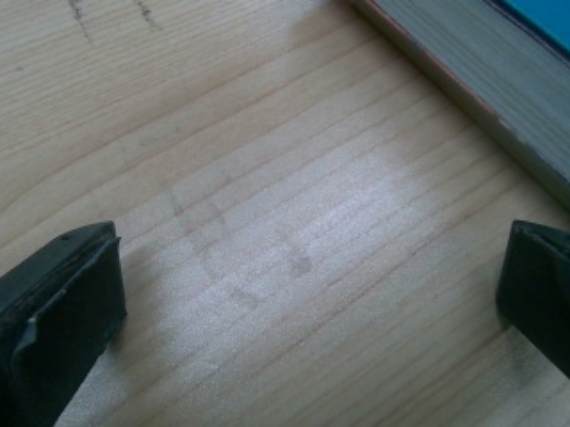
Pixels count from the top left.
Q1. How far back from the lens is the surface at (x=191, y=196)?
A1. 10.7 cm.

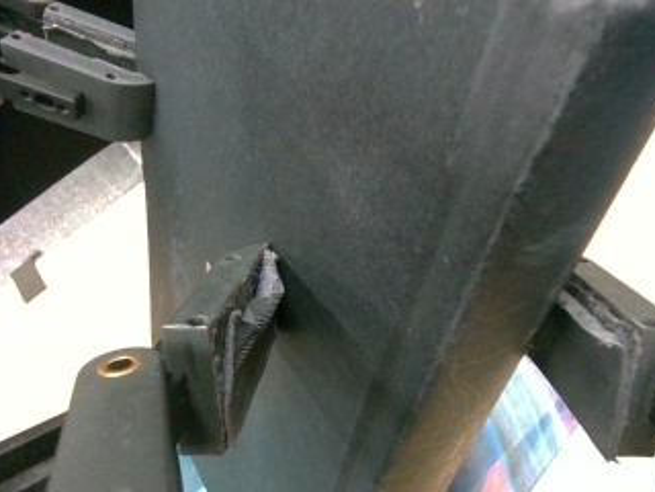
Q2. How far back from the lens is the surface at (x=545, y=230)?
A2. 5.2 cm.

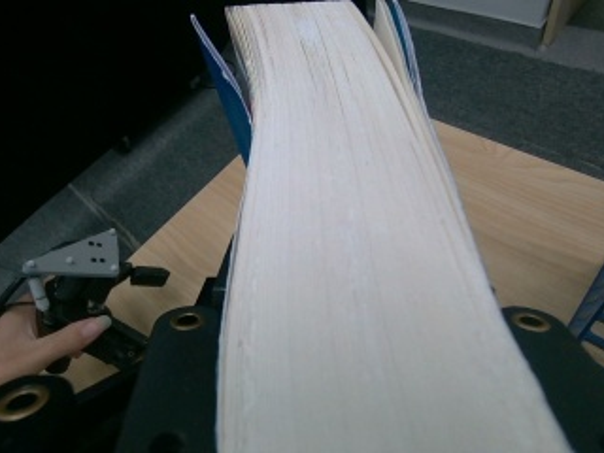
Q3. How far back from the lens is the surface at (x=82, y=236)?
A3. 144.5 cm.

